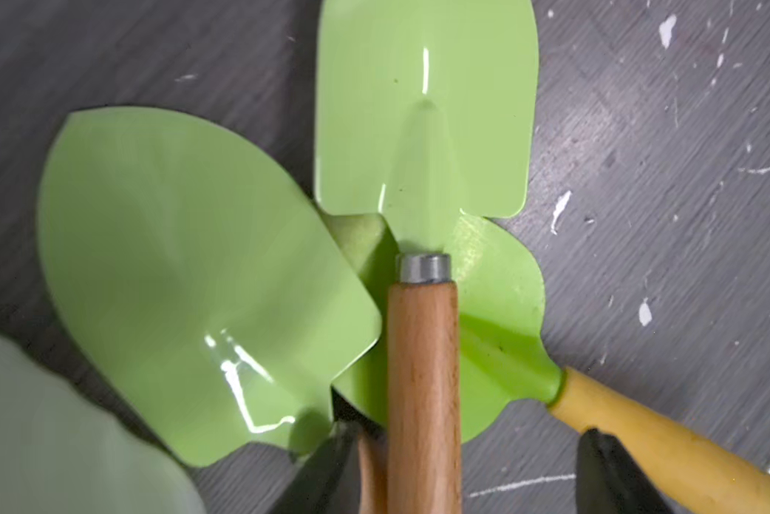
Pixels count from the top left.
Question: If a tracker's offset is estimated x minus true x (rightward positive), and it put the estimate on the lime-green blade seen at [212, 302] when the truth was the glossy lime-green shovel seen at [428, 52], is the offset negative or positive?
Answer: negative

Question: To set a cup down as far from the lime-green blade as possible, which side of the image should it go on, left or right?
Answer: right

Question: If this photo were turned upside down, which would then appear lower in it: the glossy lime-green shovel or the lime-green blade?
Answer: the glossy lime-green shovel

Question: Turn the image a quarter turn anticlockwise: which of the lime-green blade or the glossy lime-green shovel is then nearer the right-hand edge?
Answer: the lime-green blade

